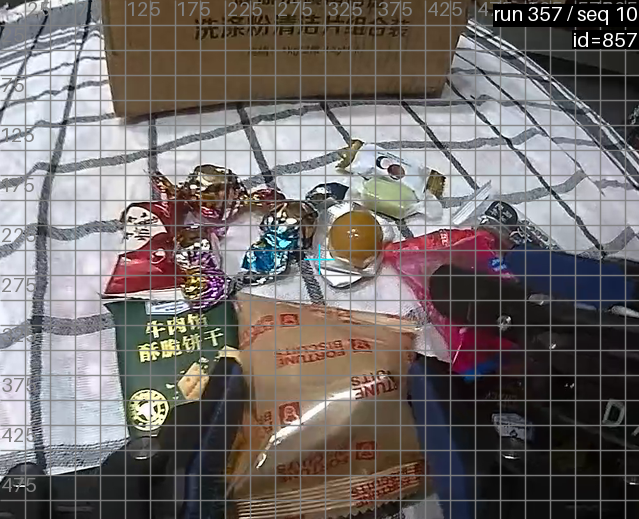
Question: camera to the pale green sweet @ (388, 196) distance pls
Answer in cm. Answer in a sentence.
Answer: The pale green sweet @ (388, 196) lies at roughly 21 cm from the camera.

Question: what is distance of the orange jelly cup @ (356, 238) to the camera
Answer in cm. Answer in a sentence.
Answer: The range from the camera to the orange jelly cup @ (356, 238) is 18 cm.

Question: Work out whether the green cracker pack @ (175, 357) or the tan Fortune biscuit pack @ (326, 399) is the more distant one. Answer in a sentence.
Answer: Comparing the green cracker pack @ (175, 357) with the tan Fortune biscuit pack @ (326, 399), the object at greater depth is the green cracker pack.

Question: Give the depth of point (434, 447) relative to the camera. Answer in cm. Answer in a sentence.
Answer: The depth of point (434, 447) is 9 cm.

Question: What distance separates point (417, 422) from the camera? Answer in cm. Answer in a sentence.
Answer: Point (417, 422) appears at a camera distance of 10 cm.

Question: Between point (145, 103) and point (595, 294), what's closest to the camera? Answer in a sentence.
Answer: For point (145, 103) versus point (595, 294), closer to the camera is point (595, 294).

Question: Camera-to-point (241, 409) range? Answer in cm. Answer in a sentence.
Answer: The distance from the camera to point (241, 409) is 11 cm.

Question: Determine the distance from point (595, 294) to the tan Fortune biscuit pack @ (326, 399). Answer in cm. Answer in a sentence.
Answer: The segment joining point (595, 294) and the tan Fortune biscuit pack @ (326, 399) has a length of 11 cm.

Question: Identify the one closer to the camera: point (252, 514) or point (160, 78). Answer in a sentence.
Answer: Looking at point (252, 514) and point (160, 78), what sits nearer the lens is point (252, 514).

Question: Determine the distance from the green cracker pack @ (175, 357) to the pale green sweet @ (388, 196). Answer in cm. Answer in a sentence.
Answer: Measured in 3D, the distance from the green cracker pack @ (175, 357) to the pale green sweet @ (388, 196) is 13 cm.

